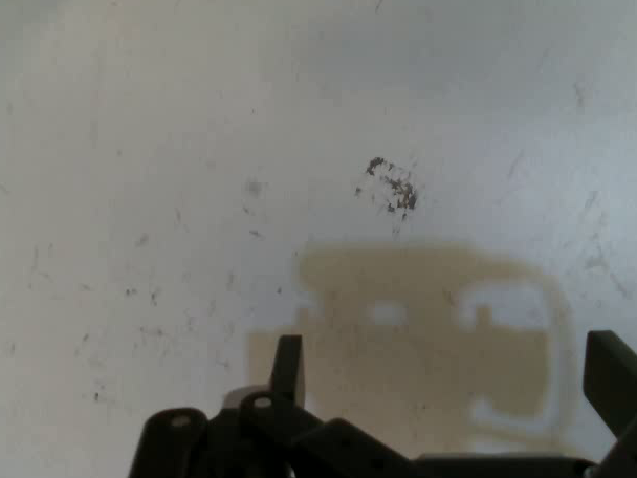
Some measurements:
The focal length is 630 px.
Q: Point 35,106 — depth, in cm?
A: The depth is 38.9 centimeters.
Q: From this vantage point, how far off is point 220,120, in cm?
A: Looks like 36.3 centimeters.
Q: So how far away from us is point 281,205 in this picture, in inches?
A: Point 281,205 sits about 14.0 inches away.
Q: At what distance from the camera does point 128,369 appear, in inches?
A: Close to 14.8 inches.
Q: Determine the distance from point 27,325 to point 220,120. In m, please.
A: Roughly 0.173 meters in a straight line.
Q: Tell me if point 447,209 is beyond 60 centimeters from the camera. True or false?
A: False
